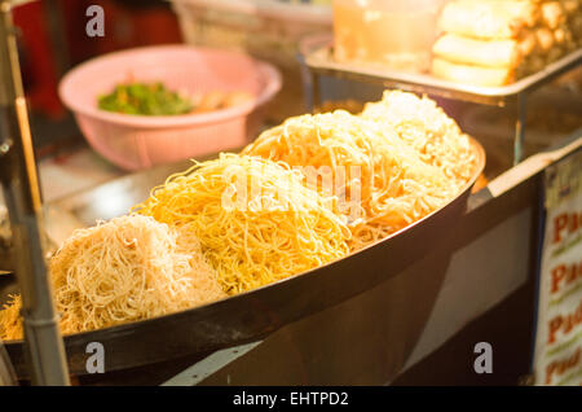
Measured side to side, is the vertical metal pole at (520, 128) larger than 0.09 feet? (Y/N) N.
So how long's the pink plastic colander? 1.2 feet.
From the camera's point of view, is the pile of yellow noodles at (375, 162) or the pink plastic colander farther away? The pink plastic colander.
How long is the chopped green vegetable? 0.6 feet.
